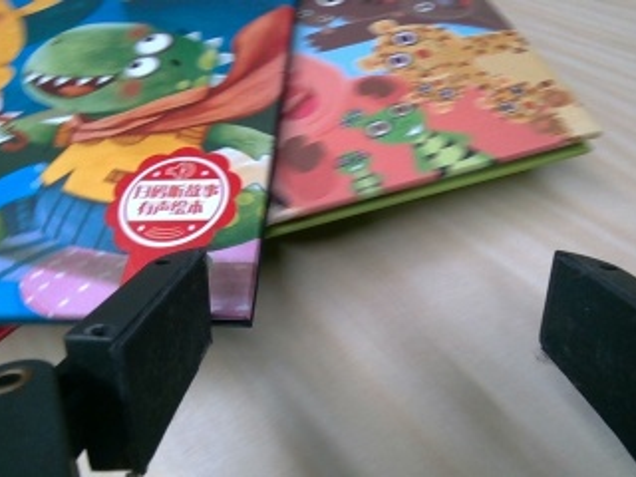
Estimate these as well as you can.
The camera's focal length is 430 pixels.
**Question:** Please report the distance between the lens and point (76, 233). (in mm) Digits only.
**Answer:** 103

**Question:** Please report the distance between the lens and point (485, 305). (in mm) Digits only.
**Answer:** 130

**Question:** Please report the distance between the lens and point (448, 332). (in mm) Digits only.
**Answer:** 127

**Question:** Please report the distance between the lens and point (324, 452). (in mm) Digits only.
**Answer:** 113

**Question:** Please report the distance between the lens and point (412, 187). (in mm) Digits only.
**Answer:** 128

**Question:** Please report the distance between the lens and point (476, 161). (in mm) Digits only.
**Answer:** 127

**Question:** Let me know the depth of point (70, 283). (in mm) Digits only.
**Answer:** 96

**Question:** Let me check the distance from point (448, 332) to point (70, 283). (in mm) Digits only.
**Answer:** 99

